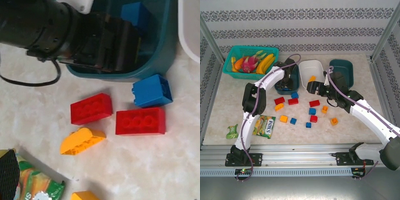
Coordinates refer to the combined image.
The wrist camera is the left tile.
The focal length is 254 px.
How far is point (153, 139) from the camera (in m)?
0.329
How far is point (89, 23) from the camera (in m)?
0.272
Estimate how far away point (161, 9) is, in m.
0.384
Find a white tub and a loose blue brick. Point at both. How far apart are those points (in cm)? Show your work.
White tub: pixel (198, 38), depth ~ 31.7 cm
Loose blue brick: pixel (151, 89), depth ~ 31.7 cm
Difference across the image ~ 8.6 cm
Depth difference = 31.7 - 31.7 = 0.0 cm
Straight-line distance = sqrt(difference across the image**2 + depth difference**2) = sqrt(8.6**2 + 0.0**2) = 8.6 cm
